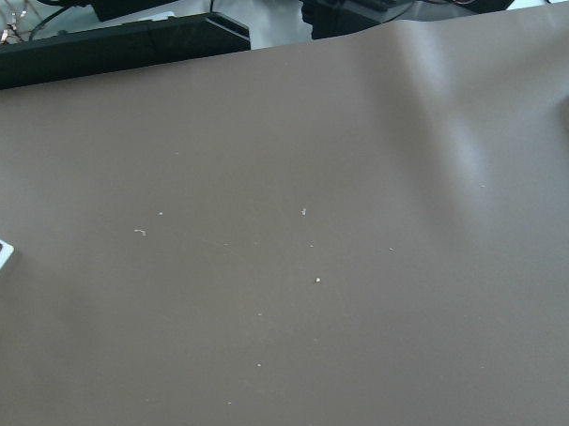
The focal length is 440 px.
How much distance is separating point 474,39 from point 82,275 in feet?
1.653

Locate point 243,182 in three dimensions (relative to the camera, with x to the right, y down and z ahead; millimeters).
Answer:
(-43, -32, 458)

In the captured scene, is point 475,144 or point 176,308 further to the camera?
point 475,144

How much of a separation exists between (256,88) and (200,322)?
259mm

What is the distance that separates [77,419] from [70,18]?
0.532 metres

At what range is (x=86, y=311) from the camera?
41.8 centimetres

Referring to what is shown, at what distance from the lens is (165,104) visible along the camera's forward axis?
0.482 meters

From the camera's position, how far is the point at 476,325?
0.421 m

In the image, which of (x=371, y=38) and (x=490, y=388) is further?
(x=371, y=38)

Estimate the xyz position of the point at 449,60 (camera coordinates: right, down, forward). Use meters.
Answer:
(0.190, -0.176, 0.503)

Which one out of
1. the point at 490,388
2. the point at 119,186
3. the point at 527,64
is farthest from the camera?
the point at 527,64

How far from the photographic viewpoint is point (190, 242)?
43.9 centimetres

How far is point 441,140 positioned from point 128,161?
0.337 meters

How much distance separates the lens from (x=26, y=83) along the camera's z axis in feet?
1.602

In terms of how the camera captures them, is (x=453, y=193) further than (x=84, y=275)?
Yes

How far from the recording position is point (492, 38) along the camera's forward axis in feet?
1.680

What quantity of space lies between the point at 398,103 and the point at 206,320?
0.310 metres

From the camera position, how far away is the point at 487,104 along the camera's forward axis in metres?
0.488

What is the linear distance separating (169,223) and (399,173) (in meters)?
0.245

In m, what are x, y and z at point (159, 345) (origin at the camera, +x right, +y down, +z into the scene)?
(-0.118, 0.125, 0.410)

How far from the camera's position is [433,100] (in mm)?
488

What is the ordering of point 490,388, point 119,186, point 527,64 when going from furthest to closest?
point 527,64, point 119,186, point 490,388

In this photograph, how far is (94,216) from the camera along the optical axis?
0.444 meters
